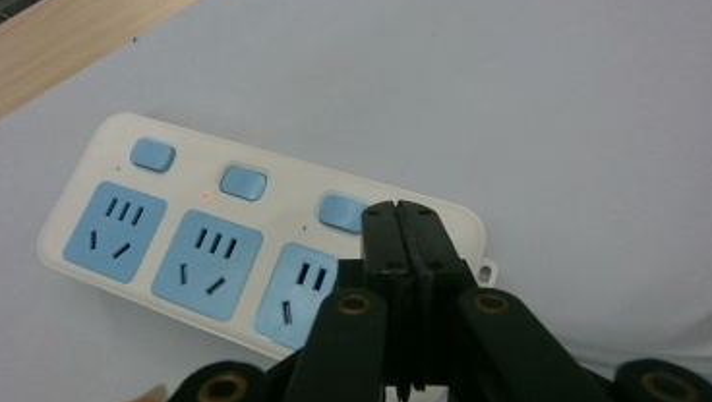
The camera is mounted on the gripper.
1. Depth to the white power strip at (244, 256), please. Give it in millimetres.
152 millimetres.
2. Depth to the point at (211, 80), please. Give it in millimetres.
218 millimetres.
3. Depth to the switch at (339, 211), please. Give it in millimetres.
152 millimetres.
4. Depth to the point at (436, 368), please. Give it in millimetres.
78 millimetres.
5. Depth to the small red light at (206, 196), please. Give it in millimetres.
163 millimetres.
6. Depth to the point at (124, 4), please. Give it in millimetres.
274 millimetres.
